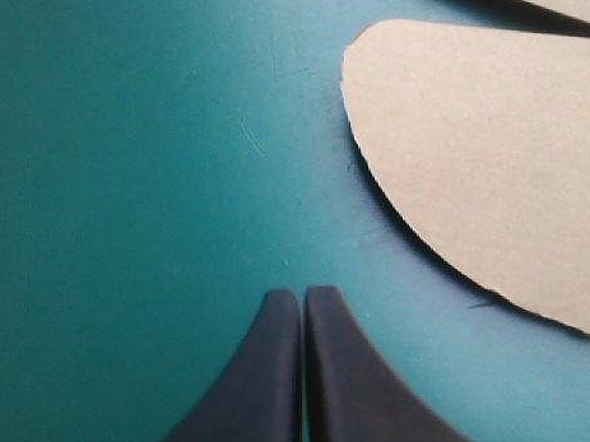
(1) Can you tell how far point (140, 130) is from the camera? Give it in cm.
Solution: 22.7 centimeters
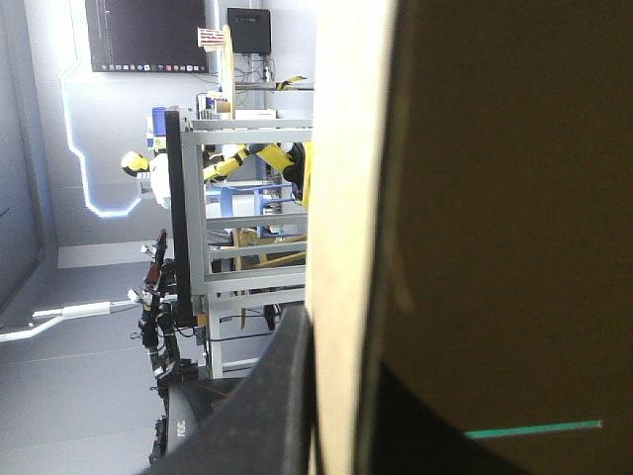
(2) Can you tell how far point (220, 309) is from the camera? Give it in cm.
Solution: 192.9 centimeters
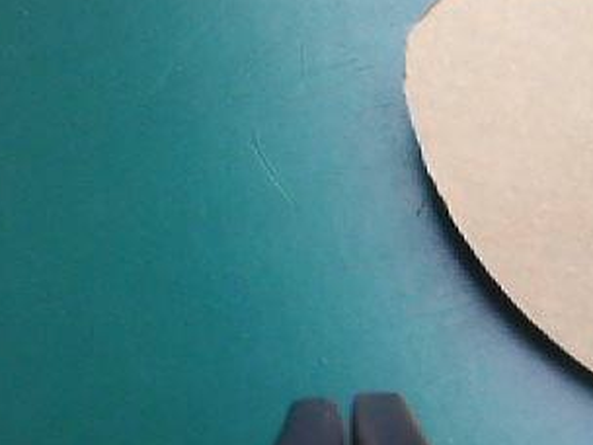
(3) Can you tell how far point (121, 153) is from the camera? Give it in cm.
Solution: 23.0 centimeters
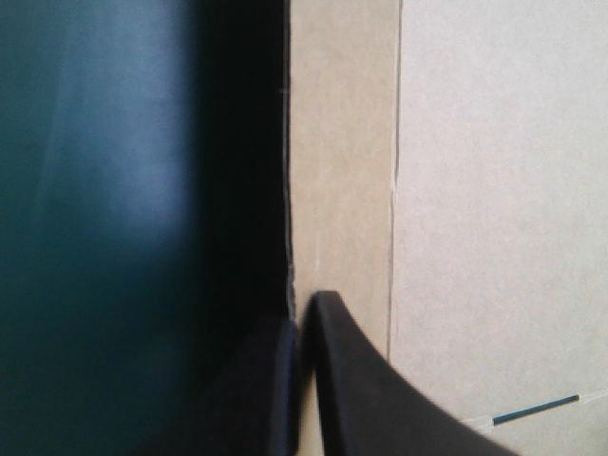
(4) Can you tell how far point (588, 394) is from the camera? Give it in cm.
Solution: 24.5 centimeters
